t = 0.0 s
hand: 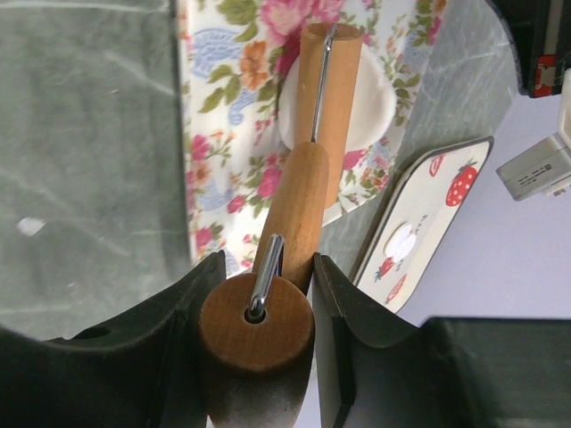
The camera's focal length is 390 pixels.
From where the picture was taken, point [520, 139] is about 585 millimetres away.
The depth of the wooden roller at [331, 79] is 194 millimetres.
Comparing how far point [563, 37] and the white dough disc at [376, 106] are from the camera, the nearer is point [563, 37].
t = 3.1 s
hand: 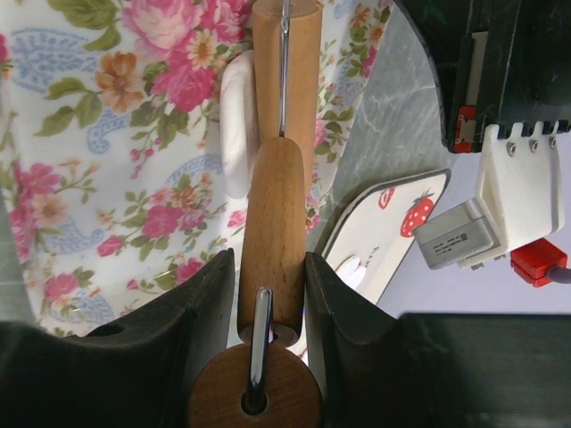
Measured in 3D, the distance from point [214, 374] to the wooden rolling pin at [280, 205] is 68 millimetres.
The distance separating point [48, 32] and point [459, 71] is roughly 161 millimetres.
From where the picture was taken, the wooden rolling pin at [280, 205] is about 143 millimetres away.
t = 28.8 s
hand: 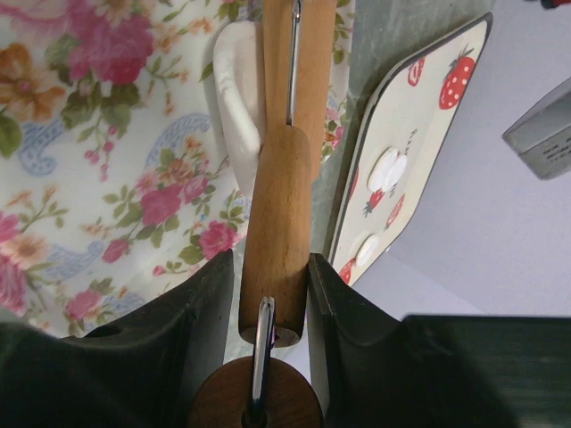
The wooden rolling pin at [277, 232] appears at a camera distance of 135 millimetres.
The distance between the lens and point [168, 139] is 177 millimetres.
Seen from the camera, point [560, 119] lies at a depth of 124 millimetres.
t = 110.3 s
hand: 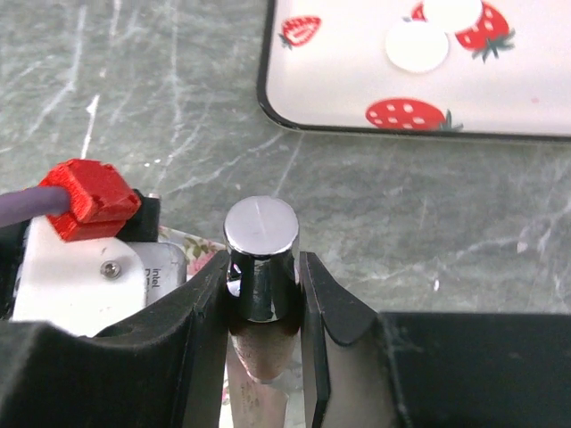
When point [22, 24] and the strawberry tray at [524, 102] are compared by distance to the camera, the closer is the strawberry tray at [524, 102].
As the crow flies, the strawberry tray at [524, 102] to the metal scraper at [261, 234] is 322 millimetres.
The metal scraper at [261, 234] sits 107 millimetres from the camera.
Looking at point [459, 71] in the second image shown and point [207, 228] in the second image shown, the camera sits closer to point [459, 71] in the second image shown.
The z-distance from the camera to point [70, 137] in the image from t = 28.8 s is 141 millimetres.
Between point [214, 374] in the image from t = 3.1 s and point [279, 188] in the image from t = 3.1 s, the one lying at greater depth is point [279, 188] in the image from t = 3.1 s.
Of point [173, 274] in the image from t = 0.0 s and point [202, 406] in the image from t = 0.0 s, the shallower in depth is point [202, 406] in the image from t = 0.0 s.
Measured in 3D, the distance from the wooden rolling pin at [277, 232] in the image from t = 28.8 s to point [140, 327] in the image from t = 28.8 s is 65 millimetres.
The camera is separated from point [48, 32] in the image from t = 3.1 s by 132 millimetres.
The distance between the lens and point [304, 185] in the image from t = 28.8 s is 154 millimetres.
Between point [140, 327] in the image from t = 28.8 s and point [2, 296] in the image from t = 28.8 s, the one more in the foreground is point [140, 327] in the image from t = 28.8 s.
